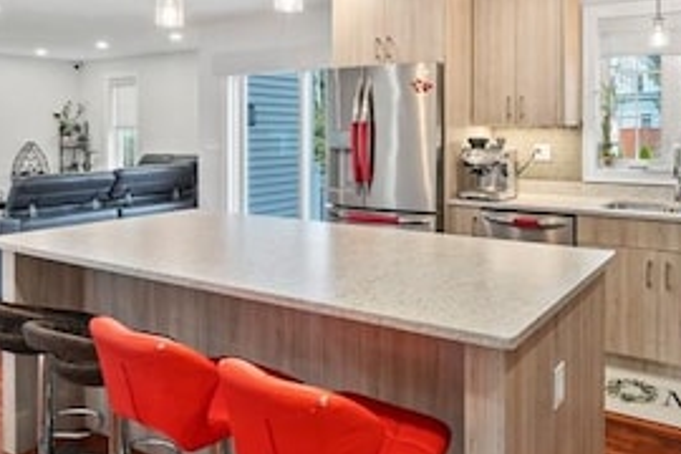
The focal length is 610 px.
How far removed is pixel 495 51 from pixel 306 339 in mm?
2614

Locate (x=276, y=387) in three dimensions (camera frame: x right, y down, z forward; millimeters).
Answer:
(-117, 340, 1499)

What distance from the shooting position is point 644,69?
371cm

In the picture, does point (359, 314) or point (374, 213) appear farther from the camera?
point (374, 213)

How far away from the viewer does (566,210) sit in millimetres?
3439

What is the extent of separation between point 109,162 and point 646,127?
8.35m

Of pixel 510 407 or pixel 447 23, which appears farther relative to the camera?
pixel 447 23

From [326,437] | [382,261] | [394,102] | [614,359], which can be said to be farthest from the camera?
[394,102]

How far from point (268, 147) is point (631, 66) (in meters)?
4.12

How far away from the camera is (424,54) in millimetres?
4049

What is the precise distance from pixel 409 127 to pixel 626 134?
151 cm

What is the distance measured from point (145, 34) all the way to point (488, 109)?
4.90 m

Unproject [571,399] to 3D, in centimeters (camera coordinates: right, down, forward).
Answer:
(74, 54, 191)

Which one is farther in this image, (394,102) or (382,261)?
(394,102)

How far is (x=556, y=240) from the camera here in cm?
348

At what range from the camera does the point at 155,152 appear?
931 centimetres

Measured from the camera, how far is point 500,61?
158 inches

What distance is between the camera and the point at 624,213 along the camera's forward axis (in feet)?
10.6

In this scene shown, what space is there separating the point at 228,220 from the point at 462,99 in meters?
1.87

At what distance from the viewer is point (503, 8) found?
3.95 meters

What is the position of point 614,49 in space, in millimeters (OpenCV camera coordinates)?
(1916, -1239, 3821)

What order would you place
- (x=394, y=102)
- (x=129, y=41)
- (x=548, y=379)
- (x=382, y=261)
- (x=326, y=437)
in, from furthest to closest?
(x=129, y=41) → (x=394, y=102) → (x=382, y=261) → (x=548, y=379) → (x=326, y=437)

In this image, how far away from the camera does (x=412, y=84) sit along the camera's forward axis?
404 cm
